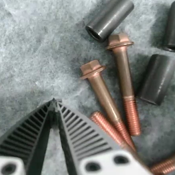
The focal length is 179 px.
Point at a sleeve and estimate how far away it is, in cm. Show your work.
Location: (157, 80)
Endpoints: (148, 102), (166, 56)
Apparent size = √((166 − 148)² + (102 − 56)²) = 49 px
True size ≈ 3.3 cm
Distance = focal length × true size ÷ apparent size = 179 × 3.3 ÷ 49 = 12.1 cm
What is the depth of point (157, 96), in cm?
12.0
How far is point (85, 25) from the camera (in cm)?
14.0
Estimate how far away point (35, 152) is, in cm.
8.5
